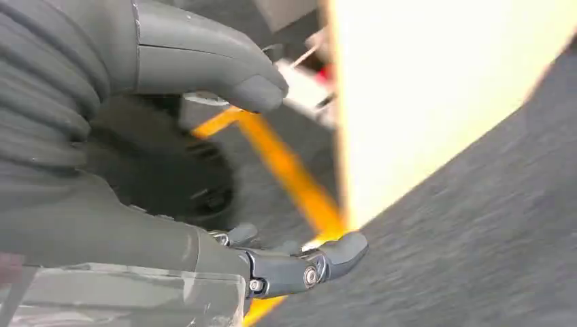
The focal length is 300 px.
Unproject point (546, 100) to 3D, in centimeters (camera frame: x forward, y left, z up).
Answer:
(76.8, -67.7, 17.2)

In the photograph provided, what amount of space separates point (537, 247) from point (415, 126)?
0.400m

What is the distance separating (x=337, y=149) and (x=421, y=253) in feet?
1.102

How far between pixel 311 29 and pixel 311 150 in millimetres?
571

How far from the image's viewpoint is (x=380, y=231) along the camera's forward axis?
0.670 m

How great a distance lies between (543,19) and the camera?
1.556ft

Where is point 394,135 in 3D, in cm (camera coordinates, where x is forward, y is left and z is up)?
(45.4, -16.4, 4.7)

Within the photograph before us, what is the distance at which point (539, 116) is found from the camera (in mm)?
746

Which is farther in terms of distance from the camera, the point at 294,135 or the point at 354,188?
the point at 294,135

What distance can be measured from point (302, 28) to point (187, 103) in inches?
20.88

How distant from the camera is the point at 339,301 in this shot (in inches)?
23.96

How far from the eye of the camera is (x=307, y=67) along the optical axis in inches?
33.59

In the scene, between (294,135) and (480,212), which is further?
(294,135)

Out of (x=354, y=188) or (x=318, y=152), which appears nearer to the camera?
(x=354, y=188)

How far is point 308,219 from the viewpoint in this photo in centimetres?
71.9

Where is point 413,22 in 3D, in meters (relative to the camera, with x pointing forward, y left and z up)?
(0.297, -0.126, 0.146)

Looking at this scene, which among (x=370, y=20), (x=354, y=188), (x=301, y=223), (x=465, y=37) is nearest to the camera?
(x=370, y=20)

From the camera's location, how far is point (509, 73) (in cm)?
55.6

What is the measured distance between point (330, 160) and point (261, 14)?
0.786 meters

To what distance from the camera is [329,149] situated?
2.695 feet

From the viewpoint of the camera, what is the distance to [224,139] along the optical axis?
89.8 cm

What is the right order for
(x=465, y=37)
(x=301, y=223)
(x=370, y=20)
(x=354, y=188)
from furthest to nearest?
(x=301, y=223), (x=354, y=188), (x=465, y=37), (x=370, y=20)

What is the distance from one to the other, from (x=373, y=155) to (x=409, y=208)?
0.294 metres
